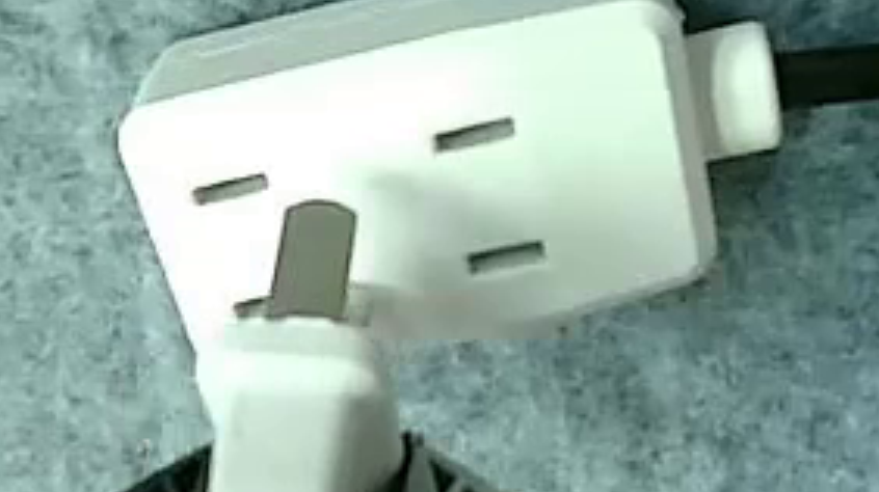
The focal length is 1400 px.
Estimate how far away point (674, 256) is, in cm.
12.5
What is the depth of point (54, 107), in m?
0.152
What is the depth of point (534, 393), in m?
0.158
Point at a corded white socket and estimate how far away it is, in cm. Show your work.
Position in the image: (522, 119)
Edges: (149, 234), (775, 87)
Size in pixels = √((775 − 149)² + (234 − 87)²) = 643 px
True size ≈ 5.8 cm
Distance = focal length × true size / size in pixels = 1400 × 5.8 / 643 = 12.6 cm
